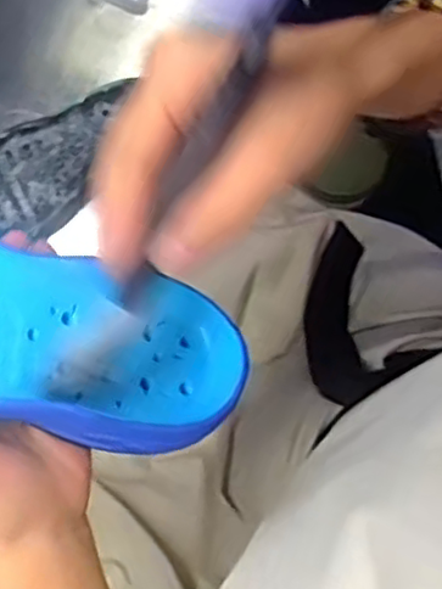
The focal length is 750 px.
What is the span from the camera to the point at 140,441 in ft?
1.098

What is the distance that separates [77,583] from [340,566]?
11.1cm

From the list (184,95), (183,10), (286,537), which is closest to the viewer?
(184,95)

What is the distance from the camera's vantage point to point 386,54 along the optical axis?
28.1 centimetres

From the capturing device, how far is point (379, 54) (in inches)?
10.98

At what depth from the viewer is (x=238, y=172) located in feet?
0.840

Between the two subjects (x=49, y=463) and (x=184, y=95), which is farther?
(x=49, y=463)

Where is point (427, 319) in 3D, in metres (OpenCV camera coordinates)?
(0.137, 0.014, 0.540)

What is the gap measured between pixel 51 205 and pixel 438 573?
1.370 ft

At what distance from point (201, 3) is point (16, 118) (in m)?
0.199

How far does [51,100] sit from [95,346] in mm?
345

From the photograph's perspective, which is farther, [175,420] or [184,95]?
[175,420]

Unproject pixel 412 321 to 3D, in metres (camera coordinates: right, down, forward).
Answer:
(0.127, 0.016, 0.540)

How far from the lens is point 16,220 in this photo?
568mm

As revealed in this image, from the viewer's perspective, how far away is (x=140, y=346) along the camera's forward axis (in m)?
0.353

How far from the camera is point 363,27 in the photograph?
28.3 centimetres

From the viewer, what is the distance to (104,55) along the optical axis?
630mm

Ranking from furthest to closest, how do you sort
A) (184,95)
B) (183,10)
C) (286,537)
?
(183,10) → (286,537) → (184,95)

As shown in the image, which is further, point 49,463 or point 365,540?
point 49,463

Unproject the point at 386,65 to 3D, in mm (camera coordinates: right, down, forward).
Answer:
(60, -85, 278)

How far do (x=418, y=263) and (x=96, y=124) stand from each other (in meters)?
0.276

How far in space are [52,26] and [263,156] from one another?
0.449 m

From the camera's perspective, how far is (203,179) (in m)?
0.255
